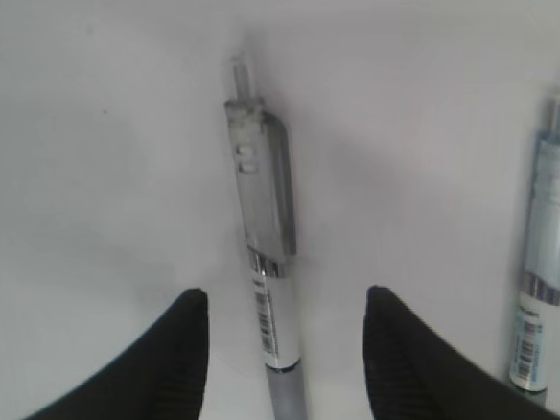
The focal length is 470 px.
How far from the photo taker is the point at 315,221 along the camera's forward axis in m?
0.140

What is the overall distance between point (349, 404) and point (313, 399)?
0.013m

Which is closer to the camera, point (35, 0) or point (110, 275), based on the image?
point (35, 0)

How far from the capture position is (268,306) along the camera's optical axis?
0.143 m

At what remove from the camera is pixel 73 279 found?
0.143m

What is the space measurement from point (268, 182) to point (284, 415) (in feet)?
0.273

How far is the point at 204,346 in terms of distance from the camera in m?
0.112

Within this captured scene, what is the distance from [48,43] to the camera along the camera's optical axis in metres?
0.120

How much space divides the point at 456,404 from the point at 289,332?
80mm

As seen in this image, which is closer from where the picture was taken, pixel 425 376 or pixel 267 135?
pixel 425 376

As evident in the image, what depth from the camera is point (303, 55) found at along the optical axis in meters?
0.123

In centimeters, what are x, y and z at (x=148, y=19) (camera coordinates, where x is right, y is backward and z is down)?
(-3.3, -11.9, -4.8)

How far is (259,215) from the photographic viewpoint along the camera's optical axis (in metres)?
0.136

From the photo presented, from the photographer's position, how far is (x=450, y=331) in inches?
6.11

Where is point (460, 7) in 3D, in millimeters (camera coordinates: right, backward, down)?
(46, -121, -52)

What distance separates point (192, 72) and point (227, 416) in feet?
0.374

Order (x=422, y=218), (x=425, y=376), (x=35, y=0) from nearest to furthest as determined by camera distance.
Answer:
(x=425, y=376)
(x=35, y=0)
(x=422, y=218)

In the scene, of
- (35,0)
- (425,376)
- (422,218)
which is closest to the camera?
(425,376)

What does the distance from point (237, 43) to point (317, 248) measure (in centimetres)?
6.3

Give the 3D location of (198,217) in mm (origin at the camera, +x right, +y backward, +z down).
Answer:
(-24, -138, 2)

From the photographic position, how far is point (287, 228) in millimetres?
138

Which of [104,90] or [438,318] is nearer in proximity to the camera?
[104,90]

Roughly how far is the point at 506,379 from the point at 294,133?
0.365ft
